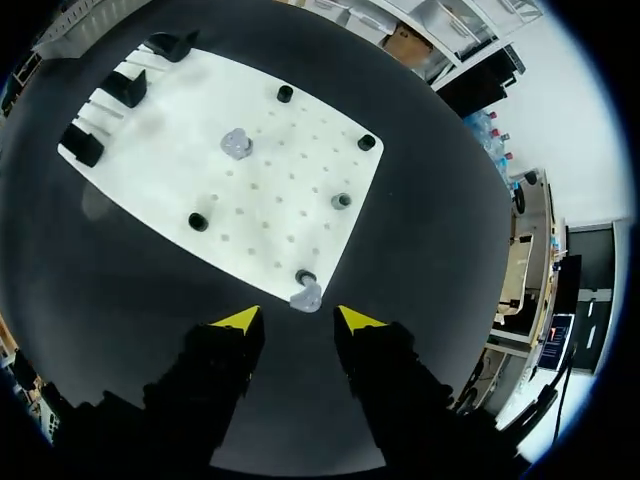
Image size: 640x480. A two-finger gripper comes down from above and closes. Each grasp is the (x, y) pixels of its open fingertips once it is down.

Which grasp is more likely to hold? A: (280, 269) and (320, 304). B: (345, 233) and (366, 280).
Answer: A

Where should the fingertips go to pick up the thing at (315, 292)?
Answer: [[270, 266], [324, 311]]

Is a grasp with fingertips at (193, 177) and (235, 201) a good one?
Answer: No

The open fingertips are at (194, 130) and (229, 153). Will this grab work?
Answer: No

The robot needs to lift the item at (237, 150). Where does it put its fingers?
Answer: [[206, 159], [262, 154]]

